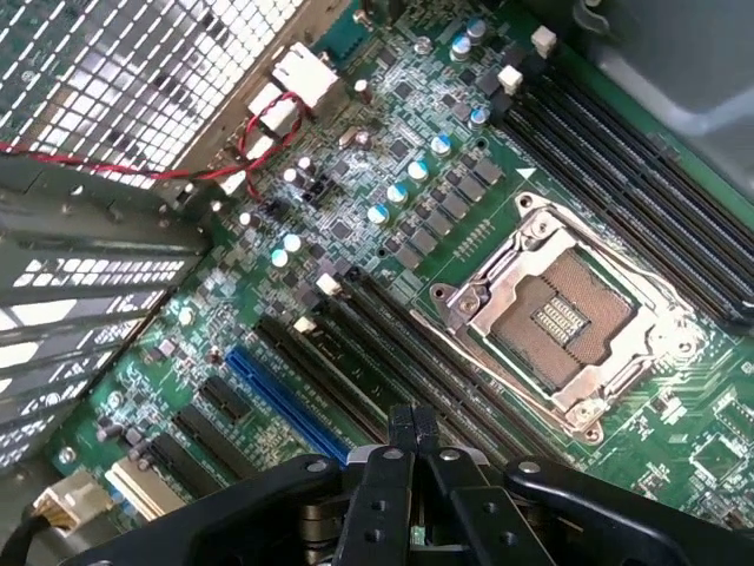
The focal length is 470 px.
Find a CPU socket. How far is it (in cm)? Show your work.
Pixel: (559, 313)
Endpoints: (487, 259), (640, 378)
Size in the image = sqrt((640 - 487)^2 + (378 - 259)^2) = 194 px
Physical size ≈ 8.3 cm
Distance = focal length * physical size / size in the image = 470 * 8.3 / 194 = 20.1 cm
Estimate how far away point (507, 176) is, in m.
0.207
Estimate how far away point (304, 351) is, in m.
0.218
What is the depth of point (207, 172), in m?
0.207
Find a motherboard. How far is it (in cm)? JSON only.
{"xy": [480, 241], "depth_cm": 21.0}
